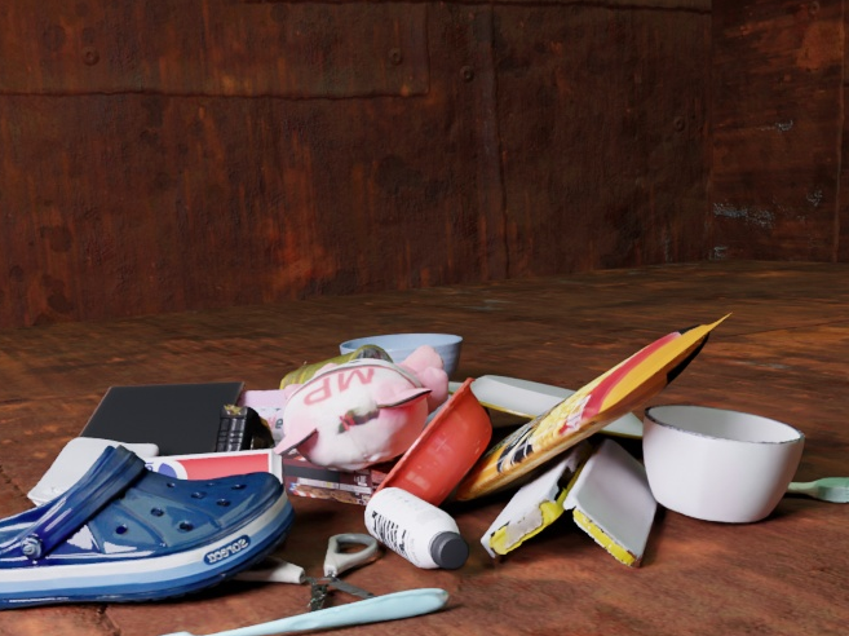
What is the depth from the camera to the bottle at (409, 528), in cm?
81.8
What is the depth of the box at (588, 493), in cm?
87.4
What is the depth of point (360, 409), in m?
0.962
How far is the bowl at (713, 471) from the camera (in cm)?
88.0
